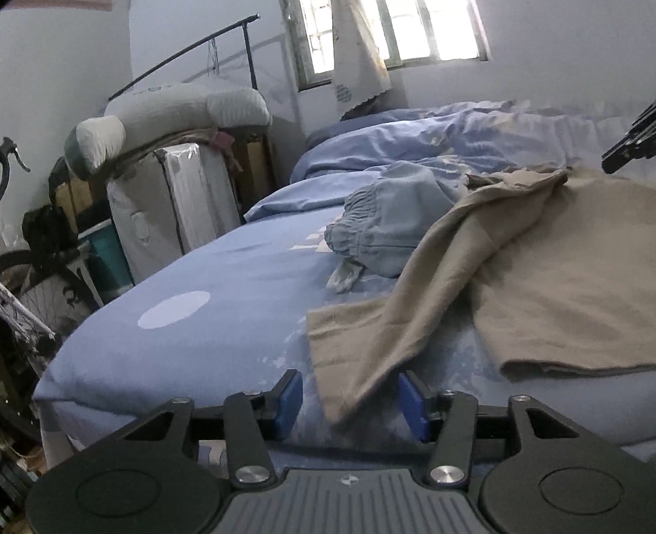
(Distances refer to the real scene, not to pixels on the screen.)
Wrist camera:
The distance from the spot at pixel 303,148 to the spot at pixel 555,351 is 1.58 meters.
The spot at pixel 172,396 sits 0.20 meters from the camera.
Comparing how far the spot at pixel 559,105 and the spot at pixel 545,244 are from the camera, the farther is the spot at pixel 559,105.
The depth of the spot at pixel 303,148 is 1.56 meters.
The camera depth at the spot at pixel 555,351 is 0.13 meters.
In this image, the depth of the spot at pixel 408,118 is roughly 1.25 meters.
In camera coordinates, the spot at pixel 381,121 has a depth of 1.28 meters.
